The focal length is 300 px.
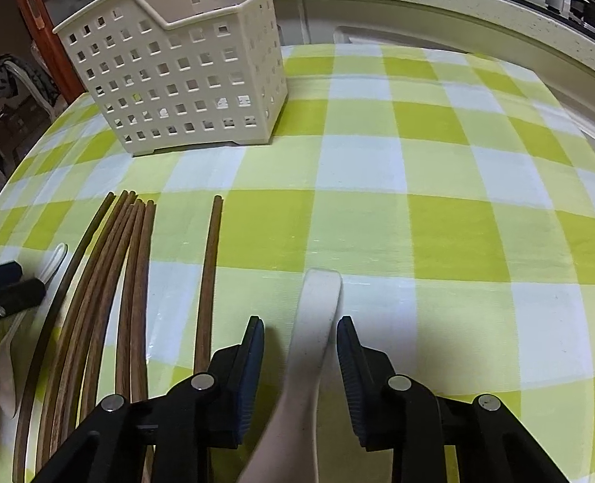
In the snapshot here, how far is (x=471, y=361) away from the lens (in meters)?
0.114

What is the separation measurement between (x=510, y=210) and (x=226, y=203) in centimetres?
18.4

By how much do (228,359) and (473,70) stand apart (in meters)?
0.382

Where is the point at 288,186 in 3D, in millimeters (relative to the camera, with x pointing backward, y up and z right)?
(-188, 35, -6)

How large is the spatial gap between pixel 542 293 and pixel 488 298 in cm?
3.8

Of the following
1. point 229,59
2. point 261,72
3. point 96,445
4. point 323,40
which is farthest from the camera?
point 323,40

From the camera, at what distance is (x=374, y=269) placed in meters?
0.148

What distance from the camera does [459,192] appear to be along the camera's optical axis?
169 millimetres

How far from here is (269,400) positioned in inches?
4.65

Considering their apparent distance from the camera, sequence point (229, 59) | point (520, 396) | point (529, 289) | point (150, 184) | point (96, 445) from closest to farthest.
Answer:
point (96, 445) → point (520, 396) → point (529, 289) → point (229, 59) → point (150, 184)

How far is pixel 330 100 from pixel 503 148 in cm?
15.3

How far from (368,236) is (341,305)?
0.139 ft

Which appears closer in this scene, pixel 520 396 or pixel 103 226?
pixel 520 396

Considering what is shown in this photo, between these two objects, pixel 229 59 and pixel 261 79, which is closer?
pixel 229 59

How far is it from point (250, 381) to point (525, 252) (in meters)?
0.162

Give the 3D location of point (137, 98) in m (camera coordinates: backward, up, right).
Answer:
(-0.188, 0.111, -0.122)

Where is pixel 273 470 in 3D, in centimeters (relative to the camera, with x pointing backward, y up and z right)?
(-9.6, -9.3, -1.0)

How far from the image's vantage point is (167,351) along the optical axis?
0.136m

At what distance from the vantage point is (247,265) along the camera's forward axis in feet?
0.522

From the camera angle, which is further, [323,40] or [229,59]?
[323,40]

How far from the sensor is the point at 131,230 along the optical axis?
0.187m

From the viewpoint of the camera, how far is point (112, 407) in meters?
0.059

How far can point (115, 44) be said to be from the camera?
0.472ft
